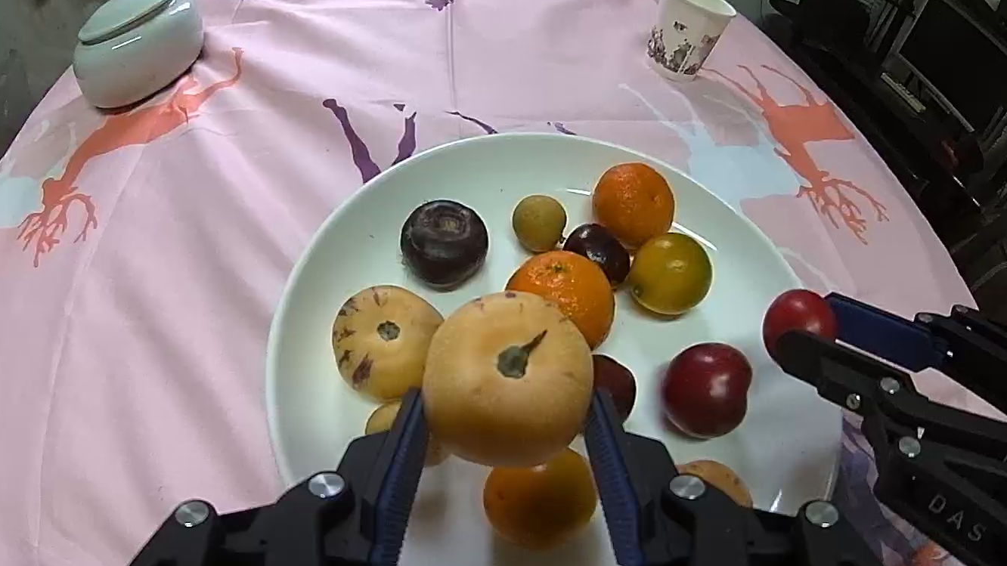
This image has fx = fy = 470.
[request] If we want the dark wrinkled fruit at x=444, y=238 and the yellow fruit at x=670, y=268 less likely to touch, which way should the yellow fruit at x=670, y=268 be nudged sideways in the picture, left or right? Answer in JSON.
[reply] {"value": "right"}
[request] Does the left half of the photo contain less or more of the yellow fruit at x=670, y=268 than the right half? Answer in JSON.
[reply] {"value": "less"}
